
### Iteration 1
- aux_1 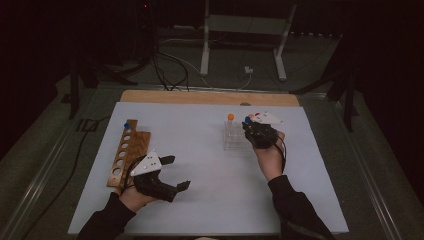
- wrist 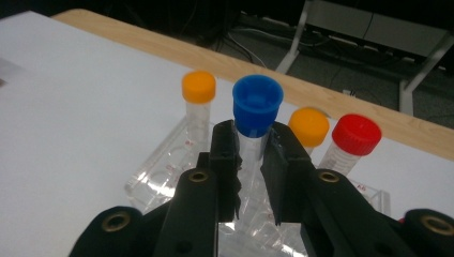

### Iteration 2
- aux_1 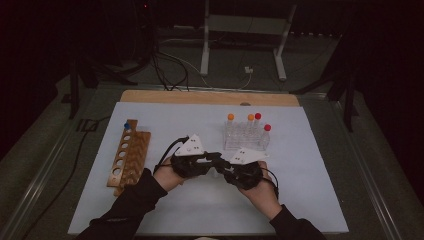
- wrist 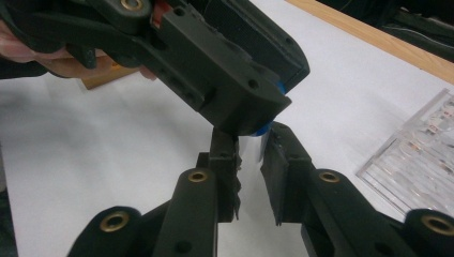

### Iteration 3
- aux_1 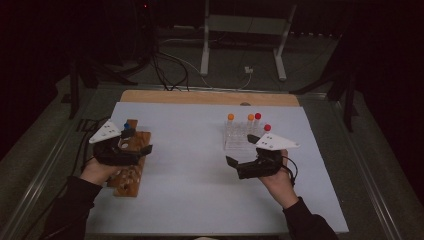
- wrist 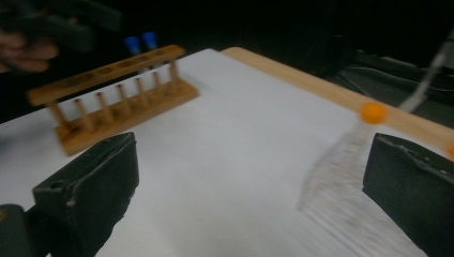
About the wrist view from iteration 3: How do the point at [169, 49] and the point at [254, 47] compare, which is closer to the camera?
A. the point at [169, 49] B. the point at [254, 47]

A. the point at [169, 49]

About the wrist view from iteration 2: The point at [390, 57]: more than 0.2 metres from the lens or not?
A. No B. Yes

B. Yes

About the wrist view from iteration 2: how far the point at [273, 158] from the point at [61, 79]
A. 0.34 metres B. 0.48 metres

A. 0.34 metres

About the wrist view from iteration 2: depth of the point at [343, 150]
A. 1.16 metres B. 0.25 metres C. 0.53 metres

B. 0.25 metres

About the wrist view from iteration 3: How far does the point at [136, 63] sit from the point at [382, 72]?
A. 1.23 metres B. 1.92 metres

B. 1.92 metres

